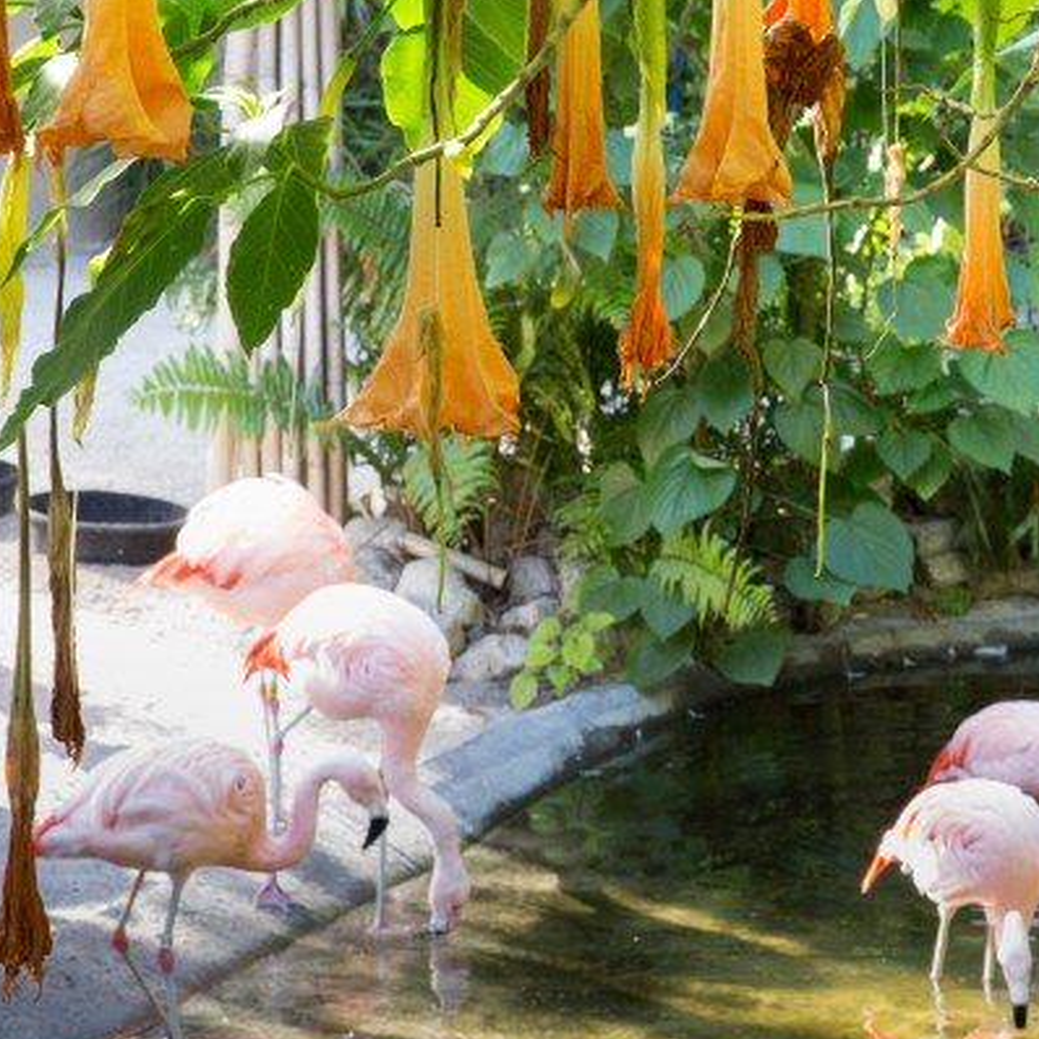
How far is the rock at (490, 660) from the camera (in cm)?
634.4
